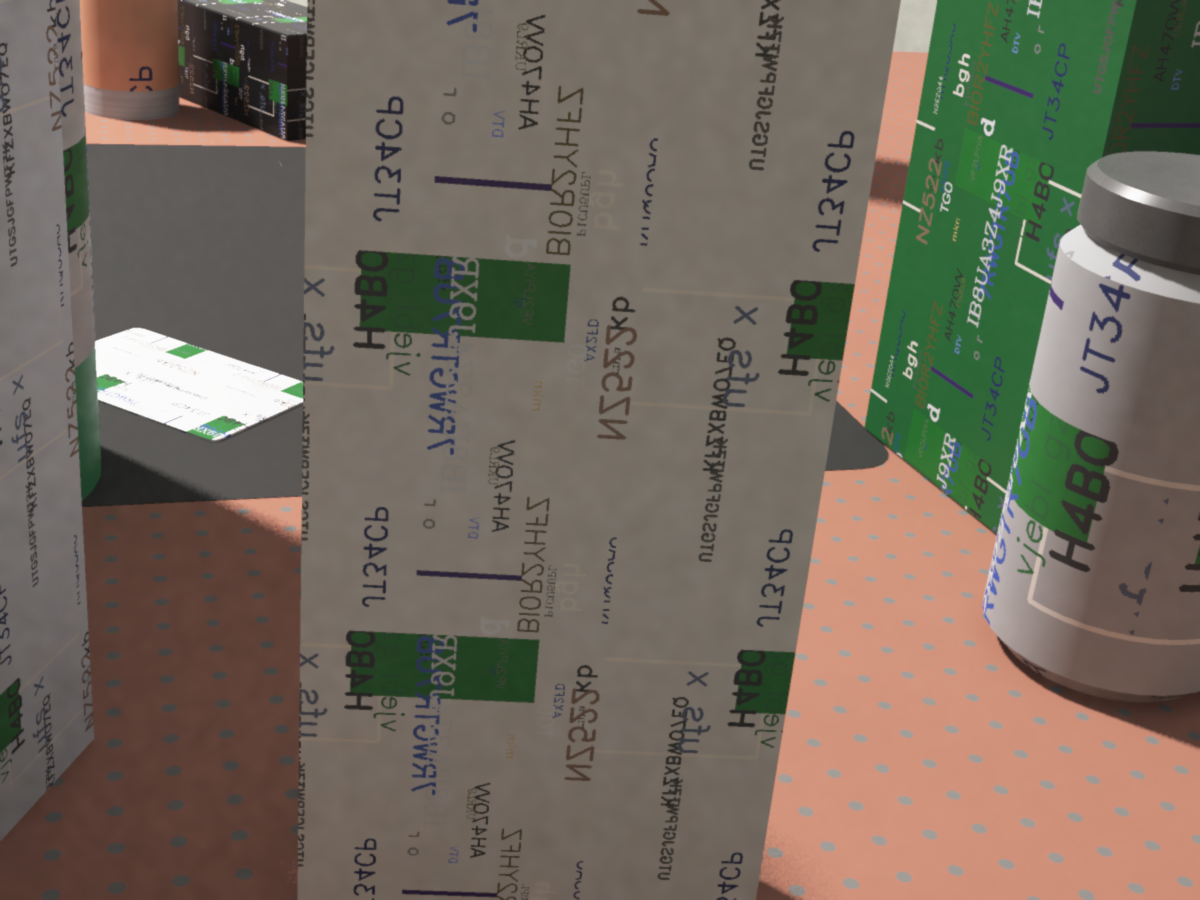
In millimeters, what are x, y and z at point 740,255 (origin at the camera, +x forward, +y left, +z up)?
(203, -18, 25)

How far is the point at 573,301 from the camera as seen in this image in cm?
20.5

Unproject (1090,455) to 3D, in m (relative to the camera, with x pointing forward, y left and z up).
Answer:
(0.372, -0.115, -0.001)

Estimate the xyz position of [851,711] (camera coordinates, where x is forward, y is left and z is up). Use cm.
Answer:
(38.1, -6.0, -6.3)

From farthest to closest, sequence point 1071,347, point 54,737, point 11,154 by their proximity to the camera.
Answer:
1. point 1071,347
2. point 54,737
3. point 11,154

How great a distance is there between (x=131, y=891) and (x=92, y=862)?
0.040ft

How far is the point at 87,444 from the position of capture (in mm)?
442

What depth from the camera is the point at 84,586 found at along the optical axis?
0.327 m

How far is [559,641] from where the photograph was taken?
226 mm

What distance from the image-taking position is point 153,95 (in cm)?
83.4

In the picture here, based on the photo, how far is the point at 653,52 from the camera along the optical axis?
19.2cm

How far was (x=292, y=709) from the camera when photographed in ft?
1.186

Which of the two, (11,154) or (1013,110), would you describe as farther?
(1013,110)

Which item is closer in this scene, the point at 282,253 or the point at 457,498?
the point at 457,498

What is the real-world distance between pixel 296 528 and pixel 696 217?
26.3 centimetres

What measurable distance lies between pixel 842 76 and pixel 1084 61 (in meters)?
0.253

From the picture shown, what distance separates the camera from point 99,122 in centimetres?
82.4

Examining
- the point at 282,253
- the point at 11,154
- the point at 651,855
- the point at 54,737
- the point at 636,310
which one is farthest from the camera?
the point at 282,253

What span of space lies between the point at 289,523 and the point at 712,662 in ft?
0.779

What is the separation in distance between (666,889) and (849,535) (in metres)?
0.233

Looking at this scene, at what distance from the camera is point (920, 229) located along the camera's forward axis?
49.8 centimetres

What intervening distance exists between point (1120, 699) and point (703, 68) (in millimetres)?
256

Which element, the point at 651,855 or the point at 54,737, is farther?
the point at 54,737
